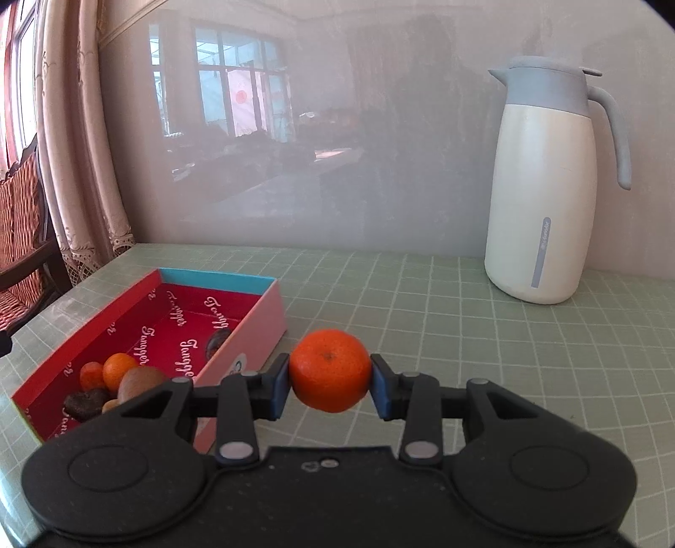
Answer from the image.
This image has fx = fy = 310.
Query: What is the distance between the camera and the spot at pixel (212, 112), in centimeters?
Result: 45.8 centimeters
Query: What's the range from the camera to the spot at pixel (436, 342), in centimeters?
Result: 27.6 centimeters
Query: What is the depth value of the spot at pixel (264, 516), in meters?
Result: 0.040 meters
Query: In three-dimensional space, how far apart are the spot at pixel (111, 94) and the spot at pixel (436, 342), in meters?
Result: 0.828 meters
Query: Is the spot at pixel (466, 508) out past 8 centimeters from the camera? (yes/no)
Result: no
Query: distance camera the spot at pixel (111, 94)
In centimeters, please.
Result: 50.0 centimeters
